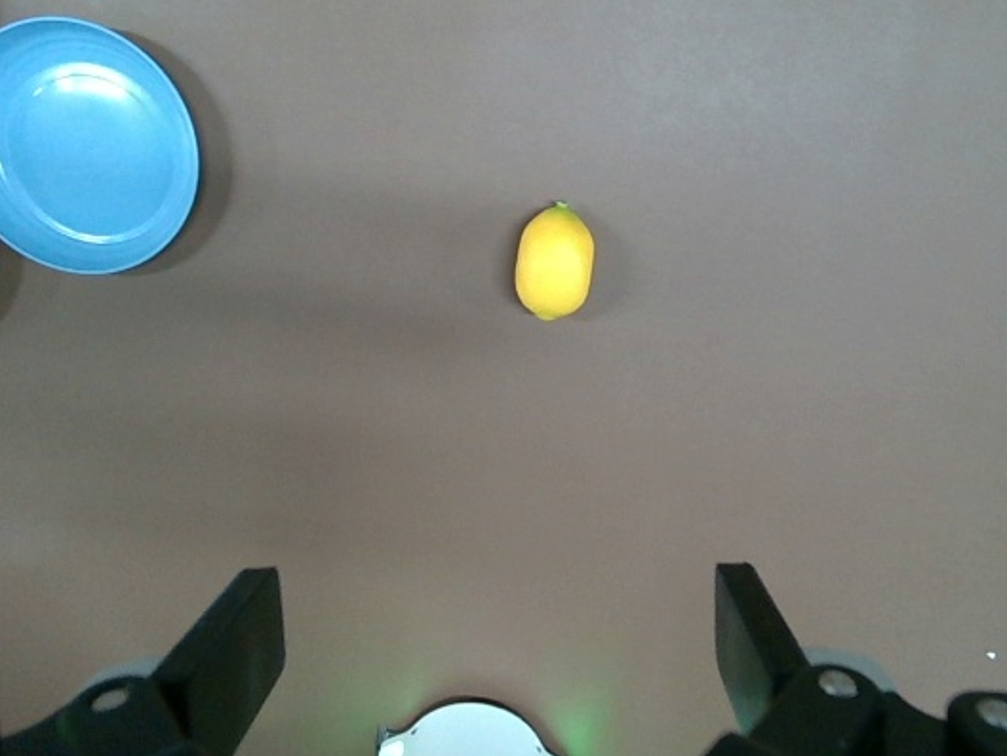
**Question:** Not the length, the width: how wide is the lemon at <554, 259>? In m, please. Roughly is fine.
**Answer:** 0.06

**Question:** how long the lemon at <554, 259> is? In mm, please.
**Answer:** 89

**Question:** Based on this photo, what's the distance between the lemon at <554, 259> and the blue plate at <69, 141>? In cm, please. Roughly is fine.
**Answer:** 41

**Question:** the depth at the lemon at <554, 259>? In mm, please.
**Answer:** 553

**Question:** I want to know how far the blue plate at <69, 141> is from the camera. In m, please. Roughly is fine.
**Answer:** 0.59

